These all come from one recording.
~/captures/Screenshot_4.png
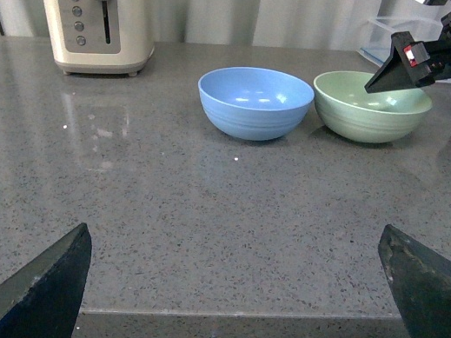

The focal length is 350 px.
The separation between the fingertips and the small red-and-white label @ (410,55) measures 14.6 inches.
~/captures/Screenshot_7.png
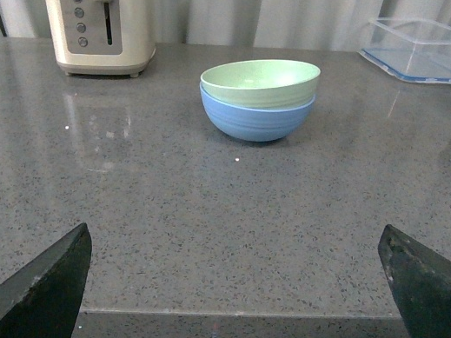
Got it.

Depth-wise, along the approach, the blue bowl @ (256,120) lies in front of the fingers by 10.1 inches.
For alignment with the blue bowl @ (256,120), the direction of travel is right.
